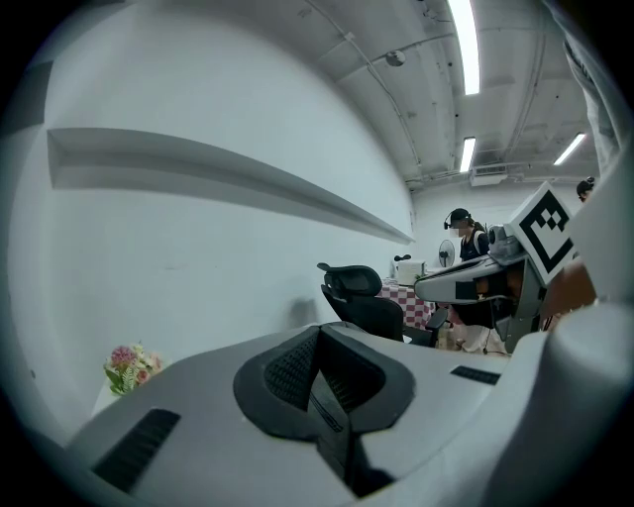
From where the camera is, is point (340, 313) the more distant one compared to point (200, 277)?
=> yes
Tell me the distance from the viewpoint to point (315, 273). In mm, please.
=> The distance from the camera to point (315, 273) is 990 mm.
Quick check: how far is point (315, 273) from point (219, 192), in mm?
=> The distance separating point (315, 273) and point (219, 192) is roughly 721 mm.
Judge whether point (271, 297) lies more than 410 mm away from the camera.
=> yes
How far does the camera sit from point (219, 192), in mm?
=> The scene depth at point (219, 192) is 558 mm.
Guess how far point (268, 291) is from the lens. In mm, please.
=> The picture puts point (268, 291) at a depth of 730 mm.
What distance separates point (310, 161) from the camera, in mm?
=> The scene depth at point (310, 161) is 772 mm.
